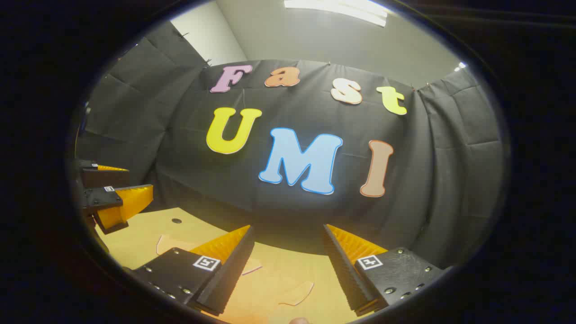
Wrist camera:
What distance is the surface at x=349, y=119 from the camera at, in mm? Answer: 663
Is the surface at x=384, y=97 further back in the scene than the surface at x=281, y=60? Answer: nope
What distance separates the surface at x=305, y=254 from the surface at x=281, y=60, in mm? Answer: 1465
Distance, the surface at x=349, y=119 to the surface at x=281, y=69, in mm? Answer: 658
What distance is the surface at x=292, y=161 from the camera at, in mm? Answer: 655
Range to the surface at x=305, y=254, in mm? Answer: 574
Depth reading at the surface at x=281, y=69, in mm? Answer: 823
